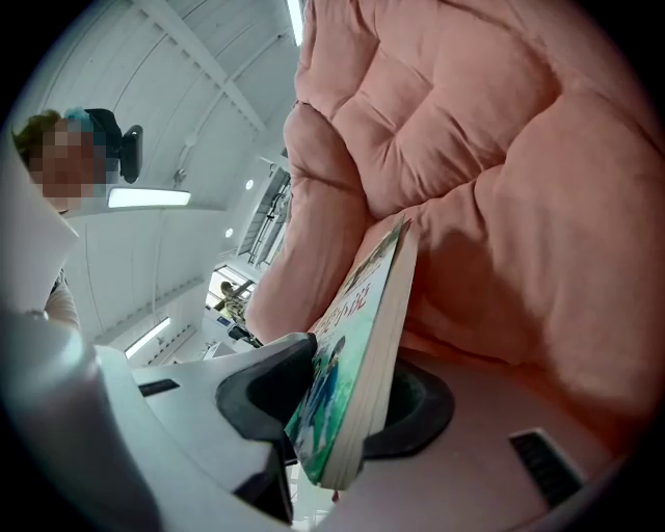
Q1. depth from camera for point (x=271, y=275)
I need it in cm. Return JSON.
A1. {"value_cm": 30.0}

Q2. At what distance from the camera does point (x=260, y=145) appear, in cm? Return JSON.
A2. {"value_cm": 258.2}

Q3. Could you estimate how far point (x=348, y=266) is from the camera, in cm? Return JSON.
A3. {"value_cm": 29.5}

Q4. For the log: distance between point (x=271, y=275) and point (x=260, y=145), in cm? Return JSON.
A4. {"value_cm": 361.5}

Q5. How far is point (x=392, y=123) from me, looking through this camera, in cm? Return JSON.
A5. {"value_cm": 20.9}

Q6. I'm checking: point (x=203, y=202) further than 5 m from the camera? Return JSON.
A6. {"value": false}

